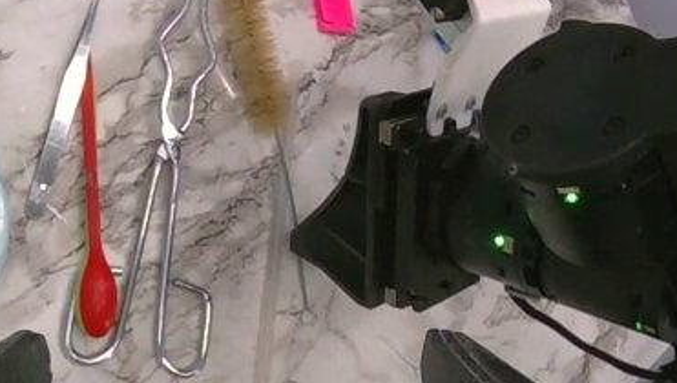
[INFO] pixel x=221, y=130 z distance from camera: 45 cm
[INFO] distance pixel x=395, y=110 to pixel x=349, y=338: 17 cm
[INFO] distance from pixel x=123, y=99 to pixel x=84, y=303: 11 cm
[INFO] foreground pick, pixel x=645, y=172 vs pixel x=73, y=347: Pixel x=645, y=172
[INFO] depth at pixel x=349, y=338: 46 cm
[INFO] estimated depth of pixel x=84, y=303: 36 cm
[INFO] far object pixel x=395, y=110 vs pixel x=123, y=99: Pixel x=123, y=99
